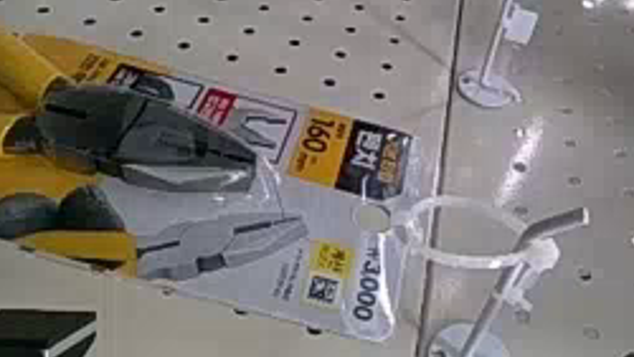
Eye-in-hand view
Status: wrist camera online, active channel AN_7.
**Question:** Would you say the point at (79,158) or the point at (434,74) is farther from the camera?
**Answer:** the point at (434,74)

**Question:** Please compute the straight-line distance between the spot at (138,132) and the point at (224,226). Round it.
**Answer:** 0.03 m

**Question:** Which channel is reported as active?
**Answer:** AN_7

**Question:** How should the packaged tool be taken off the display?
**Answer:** Hold the package securely and free its plastic loop from the metal peg without tearing the card.

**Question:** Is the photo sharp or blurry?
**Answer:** It is somewhat blurry, with soft edges and little fine detail.

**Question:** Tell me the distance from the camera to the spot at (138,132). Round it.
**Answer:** 0.15 m

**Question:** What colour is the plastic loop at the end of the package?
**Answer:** The plastic loop is white.

